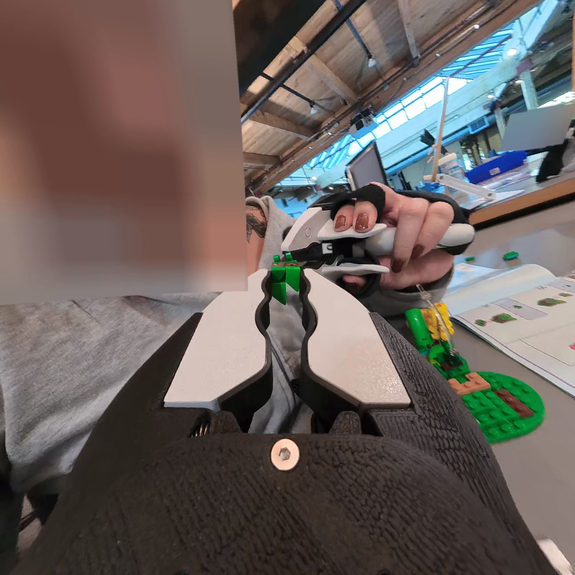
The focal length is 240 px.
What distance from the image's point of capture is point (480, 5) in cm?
412.3

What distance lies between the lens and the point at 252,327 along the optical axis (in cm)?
8.7

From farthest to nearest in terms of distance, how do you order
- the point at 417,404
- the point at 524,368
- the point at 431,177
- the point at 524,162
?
the point at 524,162 > the point at 431,177 > the point at 524,368 > the point at 417,404

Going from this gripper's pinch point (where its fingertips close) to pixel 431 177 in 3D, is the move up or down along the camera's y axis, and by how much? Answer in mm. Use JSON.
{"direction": "up", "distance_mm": 294}

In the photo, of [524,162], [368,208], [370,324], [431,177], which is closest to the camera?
[370,324]

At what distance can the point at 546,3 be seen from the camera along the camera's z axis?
408.0 cm

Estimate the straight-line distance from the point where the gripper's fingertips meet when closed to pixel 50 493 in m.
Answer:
0.264

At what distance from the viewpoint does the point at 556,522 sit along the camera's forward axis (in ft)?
0.363

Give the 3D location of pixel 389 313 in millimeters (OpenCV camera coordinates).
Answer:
(135, 34, 319)

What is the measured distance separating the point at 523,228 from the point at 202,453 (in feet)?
2.315

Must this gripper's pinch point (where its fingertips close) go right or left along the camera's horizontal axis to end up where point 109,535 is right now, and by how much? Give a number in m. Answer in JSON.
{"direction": "left", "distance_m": 0.029}

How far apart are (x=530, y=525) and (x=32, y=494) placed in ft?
1.126

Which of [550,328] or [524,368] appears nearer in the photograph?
[524,368]

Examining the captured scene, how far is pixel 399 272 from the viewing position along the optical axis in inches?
8.48

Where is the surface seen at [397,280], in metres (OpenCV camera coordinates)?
(0.099, -0.006, 0.219)

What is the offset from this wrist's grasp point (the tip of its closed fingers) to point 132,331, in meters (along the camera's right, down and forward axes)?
(-0.155, 0.053, 0.097)

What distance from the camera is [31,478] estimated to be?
0.626ft

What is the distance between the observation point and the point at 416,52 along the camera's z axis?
4.324m

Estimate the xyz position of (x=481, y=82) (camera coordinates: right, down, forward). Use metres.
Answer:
(3.819, -4.031, 4.744)

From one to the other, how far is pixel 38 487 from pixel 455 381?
348 mm

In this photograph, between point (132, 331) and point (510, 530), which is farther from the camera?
point (132, 331)

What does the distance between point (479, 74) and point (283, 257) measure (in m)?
7.128

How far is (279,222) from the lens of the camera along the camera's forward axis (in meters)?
0.333

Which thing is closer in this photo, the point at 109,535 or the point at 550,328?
the point at 109,535

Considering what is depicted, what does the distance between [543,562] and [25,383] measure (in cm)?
29.9

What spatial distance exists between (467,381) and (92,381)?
0.314m

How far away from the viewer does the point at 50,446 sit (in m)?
0.188
